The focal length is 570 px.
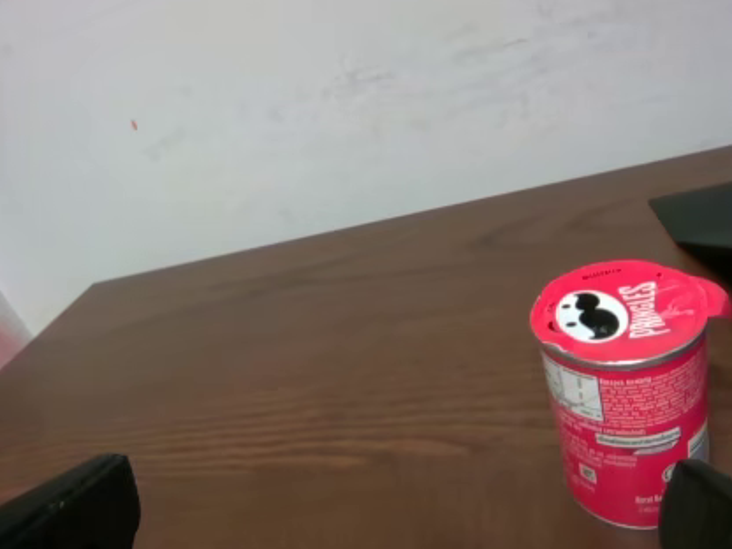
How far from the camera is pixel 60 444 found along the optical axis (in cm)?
46.4

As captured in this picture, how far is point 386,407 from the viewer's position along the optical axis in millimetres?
377

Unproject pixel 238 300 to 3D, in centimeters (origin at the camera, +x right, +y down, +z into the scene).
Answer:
(-12.9, 2.6, 59.0)

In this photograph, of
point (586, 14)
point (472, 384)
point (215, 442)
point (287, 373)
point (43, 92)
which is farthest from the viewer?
point (43, 92)

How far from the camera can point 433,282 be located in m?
0.49

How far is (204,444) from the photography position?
0.41 metres

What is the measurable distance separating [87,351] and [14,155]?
0.30 meters

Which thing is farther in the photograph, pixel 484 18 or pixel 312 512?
pixel 484 18

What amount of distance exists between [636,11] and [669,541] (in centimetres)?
55.9

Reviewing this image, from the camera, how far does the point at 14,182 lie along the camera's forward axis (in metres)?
0.75

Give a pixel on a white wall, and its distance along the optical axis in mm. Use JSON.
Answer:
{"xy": [358, 90], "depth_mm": 608}

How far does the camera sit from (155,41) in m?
0.63

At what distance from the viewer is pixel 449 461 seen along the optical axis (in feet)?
1.05

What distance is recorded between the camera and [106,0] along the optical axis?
0.62m

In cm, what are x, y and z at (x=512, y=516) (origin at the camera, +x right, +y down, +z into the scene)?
(7.3, 12.0, 27.7)

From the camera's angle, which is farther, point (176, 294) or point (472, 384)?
point (176, 294)

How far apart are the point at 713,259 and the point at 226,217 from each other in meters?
0.53

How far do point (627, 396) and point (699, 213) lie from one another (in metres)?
0.31
